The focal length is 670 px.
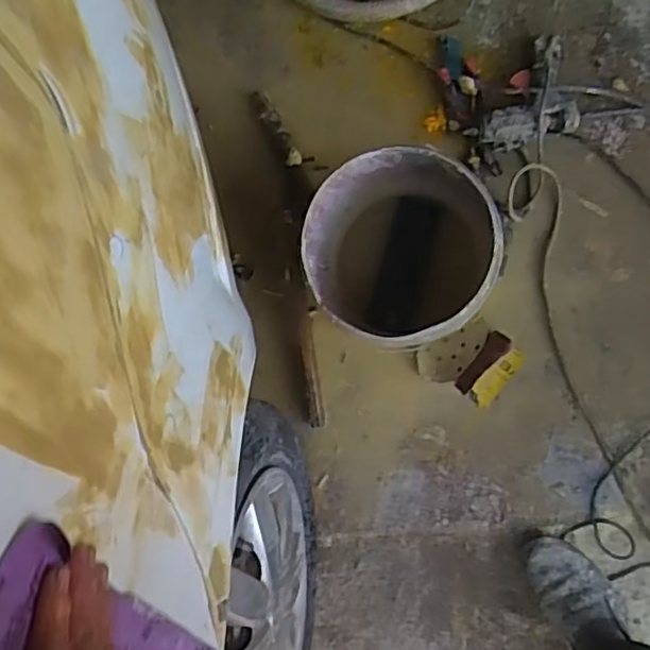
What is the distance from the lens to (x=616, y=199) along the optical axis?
1.086 m

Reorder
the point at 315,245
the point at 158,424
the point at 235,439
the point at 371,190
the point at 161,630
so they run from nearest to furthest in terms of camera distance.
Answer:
the point at 161,630 → the point at 158,424 → the point at 235,439 → the point at 315,245 → the point at 371,190

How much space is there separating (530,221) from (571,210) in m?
0.070

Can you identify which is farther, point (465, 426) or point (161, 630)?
point (465, 426)

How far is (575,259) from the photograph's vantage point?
107.7 centimetres

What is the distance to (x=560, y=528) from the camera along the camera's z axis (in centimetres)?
107.6

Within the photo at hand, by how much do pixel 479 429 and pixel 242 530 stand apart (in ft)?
1.511

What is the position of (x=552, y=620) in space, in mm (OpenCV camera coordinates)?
(349, 453, 1030)

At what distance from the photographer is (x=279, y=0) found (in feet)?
3.938

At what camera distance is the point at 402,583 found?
1.121m

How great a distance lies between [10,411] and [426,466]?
2.756 ft

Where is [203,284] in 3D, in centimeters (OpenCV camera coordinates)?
(-12.6, -4.2, 69.8)

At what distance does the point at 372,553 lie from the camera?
3.709 ft

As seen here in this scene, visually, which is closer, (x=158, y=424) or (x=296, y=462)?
(x=158, y=424)

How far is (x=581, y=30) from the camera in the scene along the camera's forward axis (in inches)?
43.76

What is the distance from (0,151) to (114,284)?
0.136 meters

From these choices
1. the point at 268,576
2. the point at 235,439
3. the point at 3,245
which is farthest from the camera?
the point at 268,576

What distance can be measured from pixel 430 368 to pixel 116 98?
2.316ft

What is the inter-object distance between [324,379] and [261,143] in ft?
1.397

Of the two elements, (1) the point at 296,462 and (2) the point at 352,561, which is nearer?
(1) the point at 296,462

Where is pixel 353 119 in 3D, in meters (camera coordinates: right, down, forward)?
(0.048, -0.350, 1.147)

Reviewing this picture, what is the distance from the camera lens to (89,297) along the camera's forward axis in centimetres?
46.0

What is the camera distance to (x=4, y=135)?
1.295 ft
